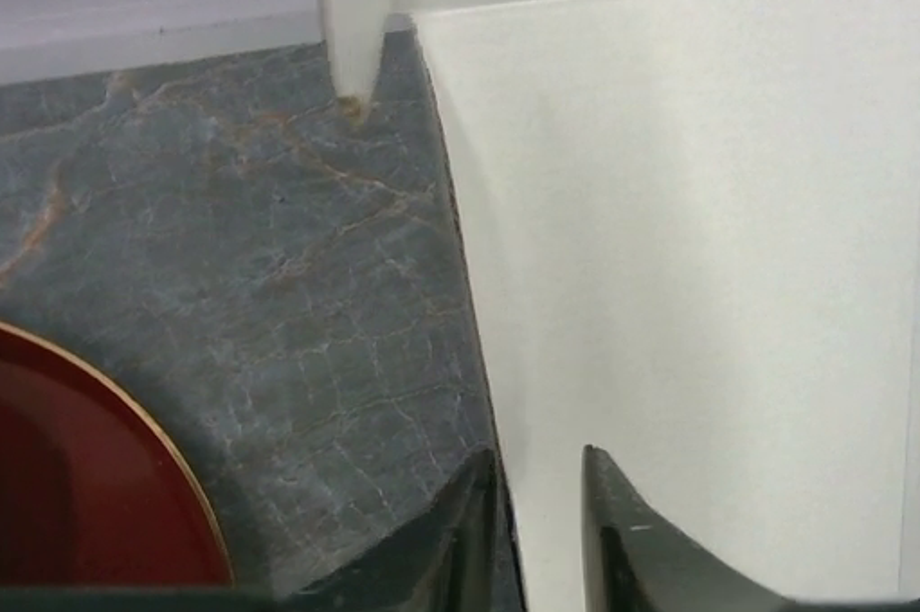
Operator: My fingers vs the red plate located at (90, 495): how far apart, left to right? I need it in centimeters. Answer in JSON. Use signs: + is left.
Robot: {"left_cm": 17.7}
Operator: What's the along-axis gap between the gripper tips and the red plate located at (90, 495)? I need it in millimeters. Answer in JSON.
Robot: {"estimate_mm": 59}
